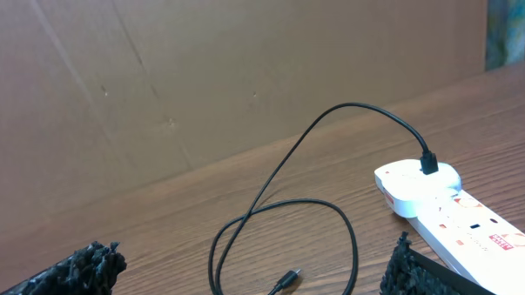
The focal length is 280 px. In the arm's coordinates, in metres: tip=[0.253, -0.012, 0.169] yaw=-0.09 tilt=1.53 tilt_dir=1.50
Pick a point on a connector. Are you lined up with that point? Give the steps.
Connector: pixel (428, 161)
Going straight down, the gripper lands: below the picture
Offset right in the picture ≈ 0.147 m
Offset up in the picture ≈ 0.187 m
Picture right, in the arm's axes = (cos(yaw), sin(yaw)) = (cos(-0.09), sin(-0.09)) = (0.996, -0.090)
Picture up, in the arm's axes = (-sin(yaw), cos(yaw)) = (0.090, 0.996)
Move = offset right × picture right + offset up × picture up = 0.147 × (0.996, -0.090) + 0.187 × (0.090, 0.996) = (0.163, 0.173) m
New position = tip + move = (0.253, -0.012) + (0.163, 0.173) = (0.416, 0.161) m
Distance to move = √(0.163² + 0.173²) = 0.238 m
Lined up (within 0.02 m)? 0.238 ≥ 0.02, so no
